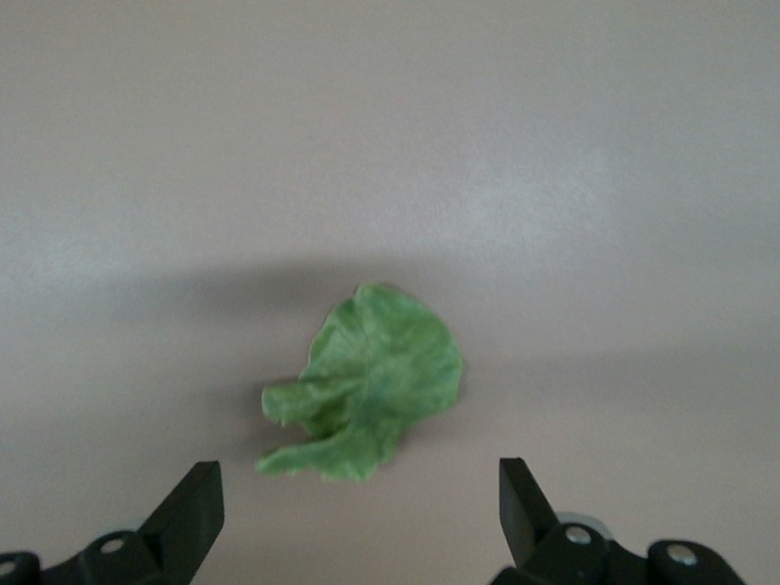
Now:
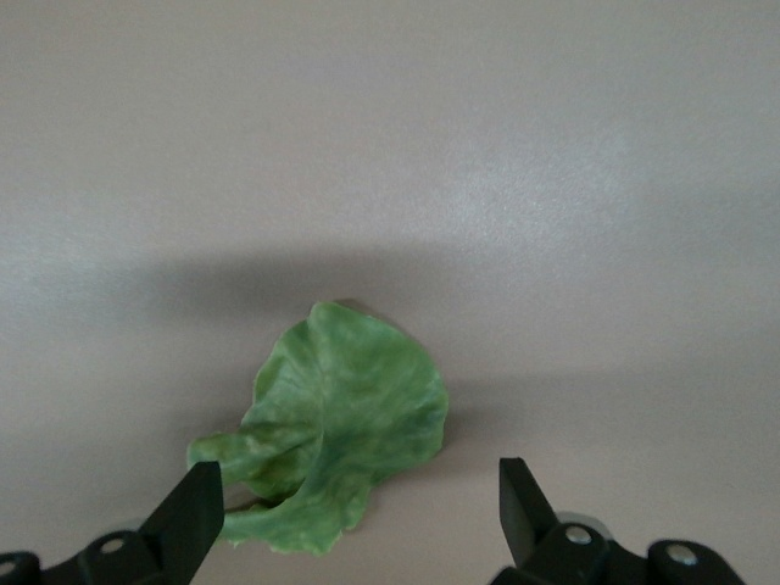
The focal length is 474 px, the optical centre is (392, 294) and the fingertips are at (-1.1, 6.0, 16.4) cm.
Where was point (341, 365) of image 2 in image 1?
[382, 331]
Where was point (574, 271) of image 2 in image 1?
[562, 264]
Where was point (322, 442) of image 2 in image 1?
[367, 389]
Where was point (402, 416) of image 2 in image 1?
[427, 372]
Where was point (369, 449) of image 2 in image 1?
[401, 397]
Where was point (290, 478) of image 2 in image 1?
[338, 420]
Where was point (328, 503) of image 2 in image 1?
[369, 439]
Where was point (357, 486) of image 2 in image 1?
[389, 429]
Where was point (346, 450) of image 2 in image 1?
[384, 397]
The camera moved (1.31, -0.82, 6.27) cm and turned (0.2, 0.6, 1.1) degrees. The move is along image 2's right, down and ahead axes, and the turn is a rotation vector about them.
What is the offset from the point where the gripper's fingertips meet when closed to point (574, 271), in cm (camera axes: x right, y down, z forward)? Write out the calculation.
In image 1: (562, 264)
Lens distortion: small, but the parallax is too slight for a reliable depth
Estimated depth: about 21.0 cm
Right of the camera = (x - centre x) * depth / focal length = (574 - 392) * 21.0 / 474 = 8.1 cm
Down from the camera = (y - centre y) * depth / focal length = (271 - 294) * 21.0 / 474 = -1.0 cm
From the fingertips = (right, down, depth) - fingertips = (8.1, -1.0, 21.0) - (-1.1, 6.0, 16.4) = (9.2, -7.0, 4.6) cm
Would the fingertips close on that exact spot? no
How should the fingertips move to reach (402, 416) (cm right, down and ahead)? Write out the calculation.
In image 1: (427, 372)
Lens distortion: small
With the camera's turn undone = (427, 372) rotated by (-0.2, -0.6, -1.1) degrees = (424, 373)
Parallax in y = 373 - 416 = -43 px
Pixels from centre = 373 - 294 = 79 px
Depth = (focal length * move down - pixels from centre * move ahead) / parallax = (474 * (-0.82) - 79 * 6.27) / (-43) = (-388.68 - 495.33) / (-43) = -884.01 / (-43) = 20.6 cm
Right of the camera = (x - centre x) * depth / focal length = (402 - 392) * 20.6 / 474 = 0.4 cm
Down from the camera = (y - centre y) * depth / focal length = (416 - 294) * 20.6 / 474 = 5.3 cm
From the fingertips = (right, down, depth) - fingertips = (0.4, 5.3, 20.6) - (-1.1, 6.0, 16.4) = (1.5, -0.7, 4.2) cm
Would the fingertips close on that exact spot? no
